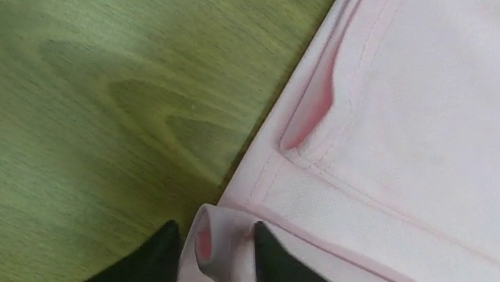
Prompt: Can you tell how far the pink cloth @ [432, 135] is from the camera? Give it in m. No need to be exact.
Response: 0.17 meters

Prompt: Left or right of the claw is the pink cloth @ [432, 135]?
Response: Right

